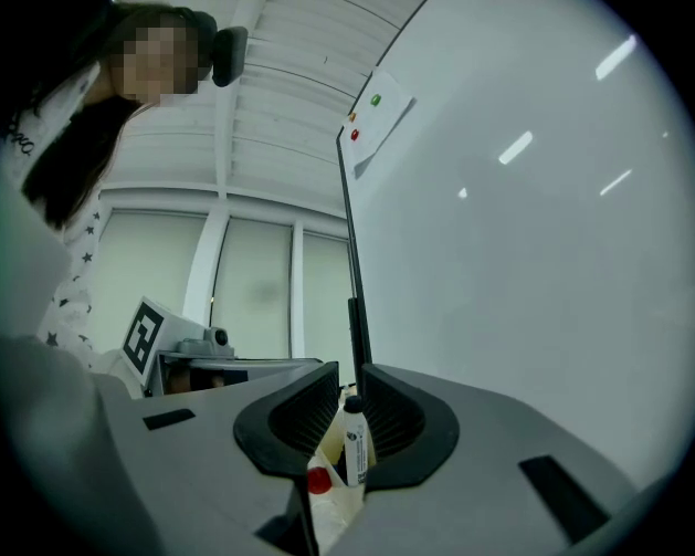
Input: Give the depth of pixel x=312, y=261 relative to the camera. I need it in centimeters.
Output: around 207.5cm
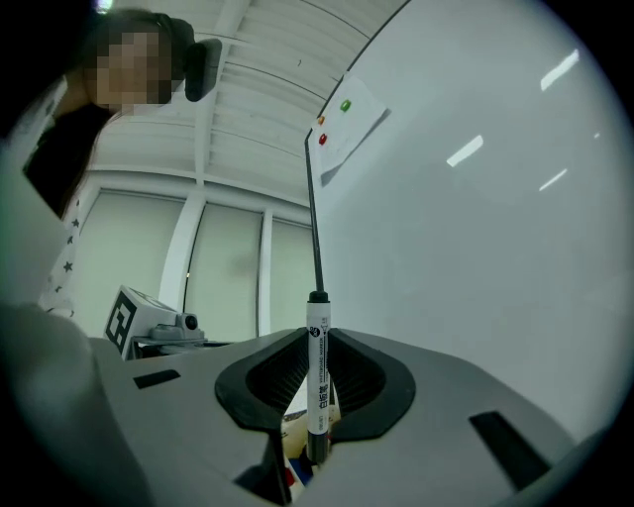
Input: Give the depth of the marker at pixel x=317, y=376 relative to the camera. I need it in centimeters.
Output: around 10.0cm
